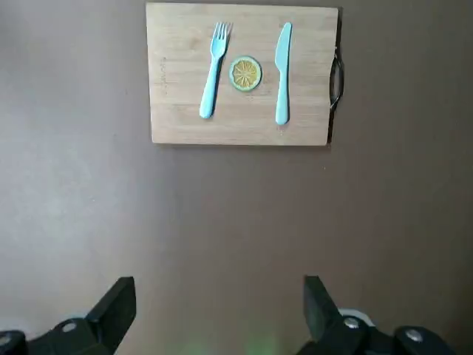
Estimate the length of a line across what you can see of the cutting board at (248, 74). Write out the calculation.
Real size ≈ 33.0 cm
Edge pixels: (148, 72), (329, 76)
Apparent size = √((329 - 148)² + (76 - 72)²) = 181 px
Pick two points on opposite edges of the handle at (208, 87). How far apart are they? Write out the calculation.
Real size ≈ 10.6 cm
Edge pixels: (204, 118), (213, 59)
Apparent size = √((213 - 204)² + (118 - 59)²) = 60 px
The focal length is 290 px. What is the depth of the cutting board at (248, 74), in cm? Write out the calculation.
Distance = focal length · real size / apparent size = 290 · 33.0 / 181 = 52.9 cm
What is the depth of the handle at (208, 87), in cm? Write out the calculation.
Distance = focal length · real size / apparent size = 290 · 10.6 / 60 = 51.2 cm
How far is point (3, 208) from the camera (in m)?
0.58
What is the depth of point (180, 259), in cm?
61.3
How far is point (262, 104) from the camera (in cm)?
53.2
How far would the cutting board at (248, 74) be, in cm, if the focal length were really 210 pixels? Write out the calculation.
Distance = focal length · real size / apparent size = 210 · 33.0 / 181 = 38.3 cm
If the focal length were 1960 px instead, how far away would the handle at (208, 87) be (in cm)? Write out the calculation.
Distance = focal length · real size / apparent size = 1960 · 10.6 / 60 = 346.3 cm
